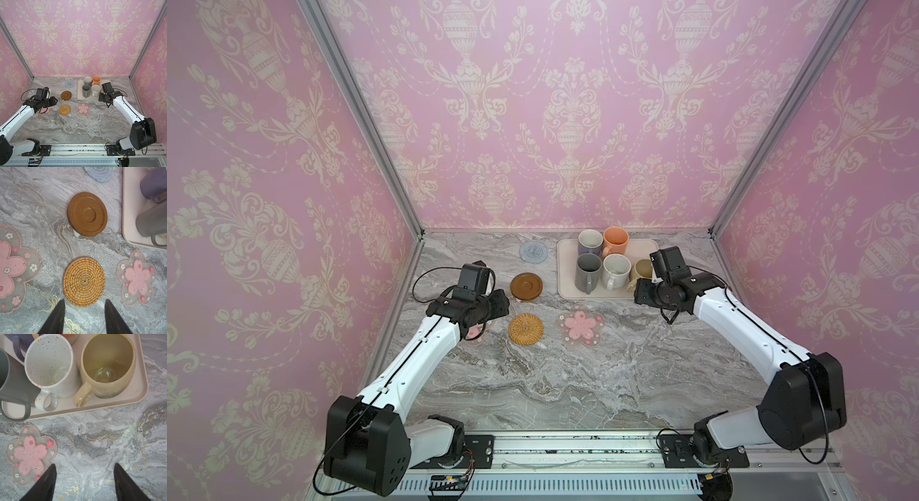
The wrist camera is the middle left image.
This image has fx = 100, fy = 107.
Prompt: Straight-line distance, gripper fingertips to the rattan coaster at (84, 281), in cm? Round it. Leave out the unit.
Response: 15

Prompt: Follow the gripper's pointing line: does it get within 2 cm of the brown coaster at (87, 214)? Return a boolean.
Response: False

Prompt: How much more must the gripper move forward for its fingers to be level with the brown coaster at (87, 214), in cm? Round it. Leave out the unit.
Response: 21

